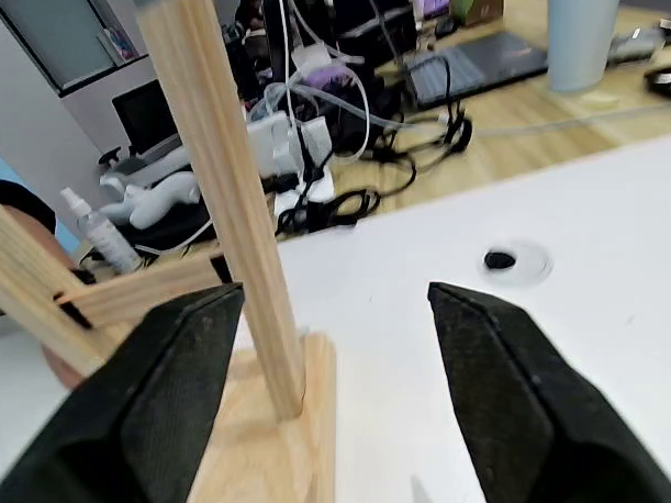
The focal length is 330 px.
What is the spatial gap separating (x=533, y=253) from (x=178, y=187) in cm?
51.9

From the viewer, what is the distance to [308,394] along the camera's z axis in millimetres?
224

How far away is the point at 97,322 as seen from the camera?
0.209 metres

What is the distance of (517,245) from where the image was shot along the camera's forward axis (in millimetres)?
312

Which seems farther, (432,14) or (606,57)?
(432,14)

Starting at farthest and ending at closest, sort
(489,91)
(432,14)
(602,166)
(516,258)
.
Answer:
(432,14) > (489,91) > (602,166) > (516,258)

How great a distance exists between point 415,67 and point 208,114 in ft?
2.680

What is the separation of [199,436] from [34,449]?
0.031m

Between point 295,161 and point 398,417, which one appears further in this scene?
point 295,161

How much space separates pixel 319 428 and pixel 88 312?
0.526ft

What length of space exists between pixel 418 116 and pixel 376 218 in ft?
1.050

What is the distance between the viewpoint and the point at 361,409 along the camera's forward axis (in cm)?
23.5

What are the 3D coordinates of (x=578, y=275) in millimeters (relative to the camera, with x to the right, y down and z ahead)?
(195, 19, 268)

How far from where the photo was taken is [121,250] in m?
0.509

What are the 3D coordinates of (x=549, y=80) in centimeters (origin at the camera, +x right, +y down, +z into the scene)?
(34.3, -27.3, 55.2)

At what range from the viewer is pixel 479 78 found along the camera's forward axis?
659mm

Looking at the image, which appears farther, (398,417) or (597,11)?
(597,11)

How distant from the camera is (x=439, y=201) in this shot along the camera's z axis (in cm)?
40.8

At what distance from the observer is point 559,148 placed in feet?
1.393

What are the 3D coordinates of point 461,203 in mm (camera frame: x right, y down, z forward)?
(146, -55, 391)

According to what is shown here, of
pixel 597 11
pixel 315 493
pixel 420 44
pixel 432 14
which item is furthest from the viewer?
pixel 432 14

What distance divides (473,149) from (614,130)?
0.160m

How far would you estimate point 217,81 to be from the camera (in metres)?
0.131
